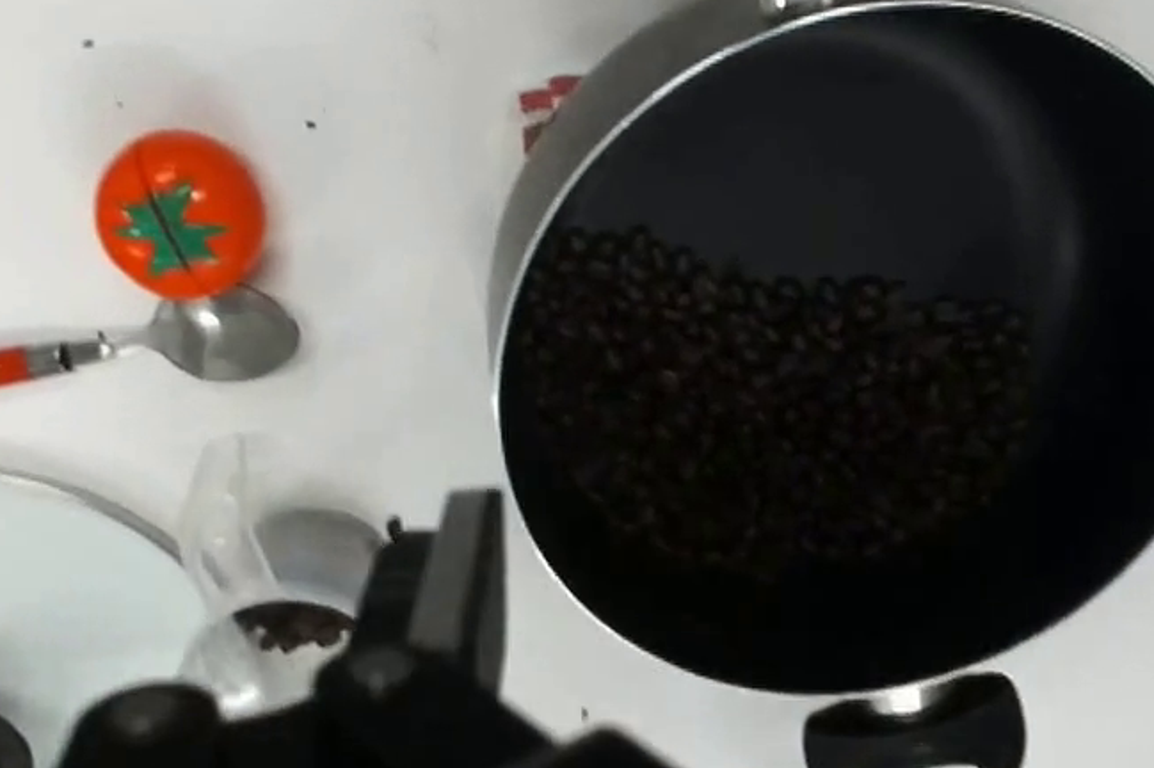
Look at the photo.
In the real world, how wide is the tomato? Measure in m. Roughly is fine. Return JSON. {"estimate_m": 0.06}
Give me the direct distance from the tomato located at (178,200) to the spoon located at (226,338). Measure in m. Roughly is fine. Return JSON. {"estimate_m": 0.07}
